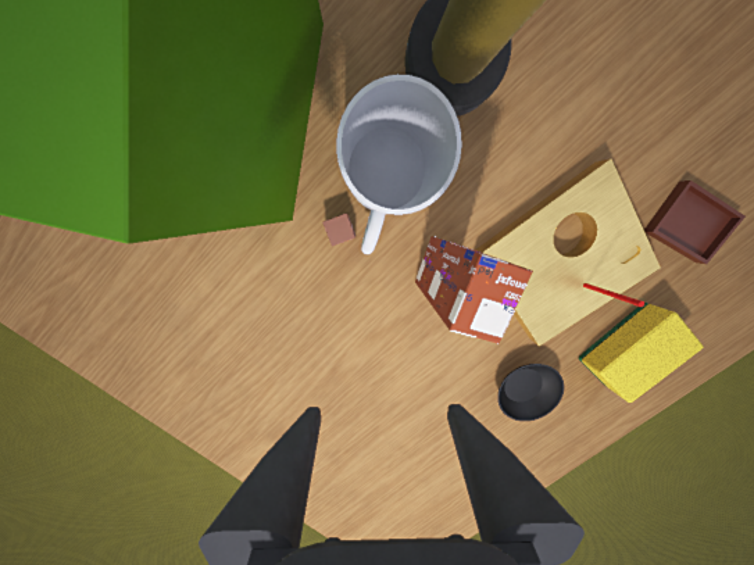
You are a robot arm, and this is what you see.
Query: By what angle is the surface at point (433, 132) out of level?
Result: Approx. 90 deg.
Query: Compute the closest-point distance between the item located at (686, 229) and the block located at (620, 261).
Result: Approx. 1.3 cm.
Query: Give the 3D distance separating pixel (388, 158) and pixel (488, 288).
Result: Approx. 17.3 cm.
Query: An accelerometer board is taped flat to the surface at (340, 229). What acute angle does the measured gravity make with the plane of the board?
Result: Approx. 90 deg.
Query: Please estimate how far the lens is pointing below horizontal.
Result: Approx. 76 deg.
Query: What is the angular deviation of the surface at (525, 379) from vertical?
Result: Approx. 90 deg.
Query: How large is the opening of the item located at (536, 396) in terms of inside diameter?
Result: Approx. 7.7 cm.
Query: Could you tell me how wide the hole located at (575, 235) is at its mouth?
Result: Approx. 4.6 cm.
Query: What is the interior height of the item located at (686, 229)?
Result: Approx. 0.8 cm.
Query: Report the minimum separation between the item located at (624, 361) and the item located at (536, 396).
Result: Approx. 3.5 cm.
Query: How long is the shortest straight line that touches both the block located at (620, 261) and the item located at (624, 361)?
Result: Approx. 4.3 cm.
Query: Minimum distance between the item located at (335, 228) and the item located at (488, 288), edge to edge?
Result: Approx. 7.7 cm.
